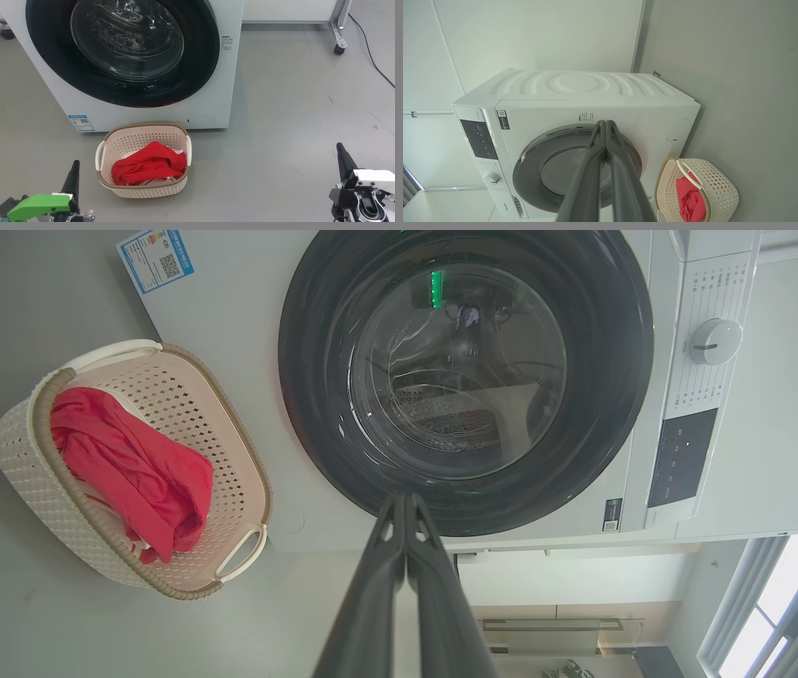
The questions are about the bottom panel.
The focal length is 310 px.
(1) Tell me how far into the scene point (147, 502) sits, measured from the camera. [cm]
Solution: 35.9 centimetres
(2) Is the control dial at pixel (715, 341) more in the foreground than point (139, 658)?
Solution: Yep
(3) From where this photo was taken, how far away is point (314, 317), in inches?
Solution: 15.9 inches
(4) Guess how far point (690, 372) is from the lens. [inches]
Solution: 15.2 inches
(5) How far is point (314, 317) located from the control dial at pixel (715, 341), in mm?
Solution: 521 millimetres
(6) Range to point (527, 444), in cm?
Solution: 44.8 centimetres
